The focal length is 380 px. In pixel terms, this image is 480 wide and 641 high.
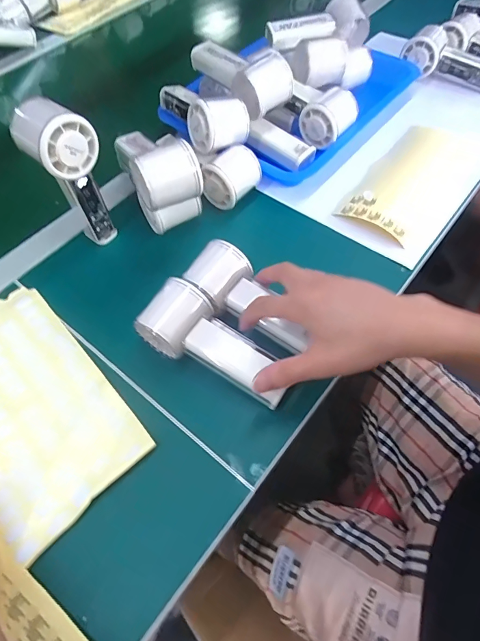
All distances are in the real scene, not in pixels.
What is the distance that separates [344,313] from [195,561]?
0.227m

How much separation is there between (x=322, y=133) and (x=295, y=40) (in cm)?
20.8

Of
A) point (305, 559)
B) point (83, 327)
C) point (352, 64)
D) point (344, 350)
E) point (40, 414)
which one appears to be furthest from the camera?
point (352, 64)

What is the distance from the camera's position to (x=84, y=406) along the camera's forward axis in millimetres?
349

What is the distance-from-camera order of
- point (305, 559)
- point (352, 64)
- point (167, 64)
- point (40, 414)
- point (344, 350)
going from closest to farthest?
1. point (344, 350)
2. point (40, 414)
3. point (305, 559)
4. point (352, 64)
5. point (167, 64)

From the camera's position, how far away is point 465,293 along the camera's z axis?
127.9 cm

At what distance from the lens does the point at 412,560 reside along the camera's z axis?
0.424 metres

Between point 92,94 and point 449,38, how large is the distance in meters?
1.199

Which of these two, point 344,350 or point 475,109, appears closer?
point 344,350

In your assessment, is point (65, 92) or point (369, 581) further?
point (65, 92)

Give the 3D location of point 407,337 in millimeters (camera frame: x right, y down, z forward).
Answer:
(121, 12, 277)

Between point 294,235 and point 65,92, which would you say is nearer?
point 294,235

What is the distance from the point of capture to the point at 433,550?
16.41 inches

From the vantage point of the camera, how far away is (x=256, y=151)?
0.516 metres

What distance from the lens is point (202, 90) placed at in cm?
56.3

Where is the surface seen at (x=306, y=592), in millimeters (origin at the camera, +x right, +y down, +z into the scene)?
(78, 319, 450)

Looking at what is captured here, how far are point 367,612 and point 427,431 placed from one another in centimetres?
22.6

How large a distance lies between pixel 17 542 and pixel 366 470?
53.9 cm

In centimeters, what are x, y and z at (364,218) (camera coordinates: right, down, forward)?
(14.3, -11.8, 44.2)

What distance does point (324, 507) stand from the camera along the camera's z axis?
0.536m

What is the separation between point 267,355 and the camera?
1.128ft

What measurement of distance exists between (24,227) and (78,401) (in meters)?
0.770

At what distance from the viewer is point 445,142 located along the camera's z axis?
0.600 meters
